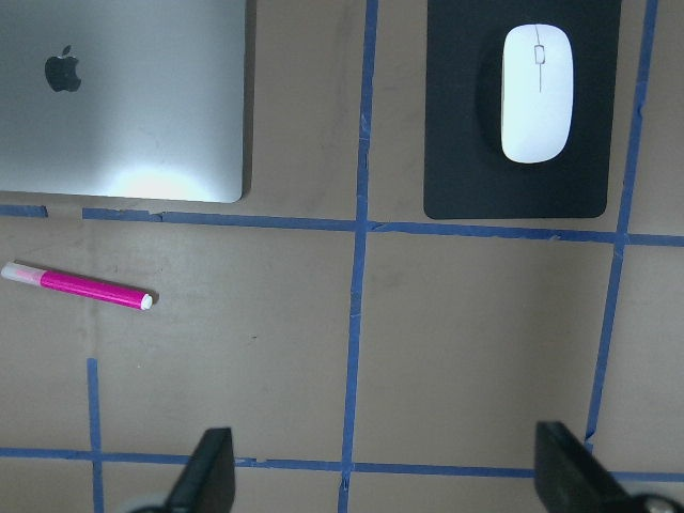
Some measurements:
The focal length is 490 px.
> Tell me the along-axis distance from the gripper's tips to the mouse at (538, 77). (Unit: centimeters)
26.1 cm along the approach axis.
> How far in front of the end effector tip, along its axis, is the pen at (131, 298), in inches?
11.4 in forward.
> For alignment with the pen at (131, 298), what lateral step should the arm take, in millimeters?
About 206 mm left, I think.
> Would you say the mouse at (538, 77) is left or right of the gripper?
Right!
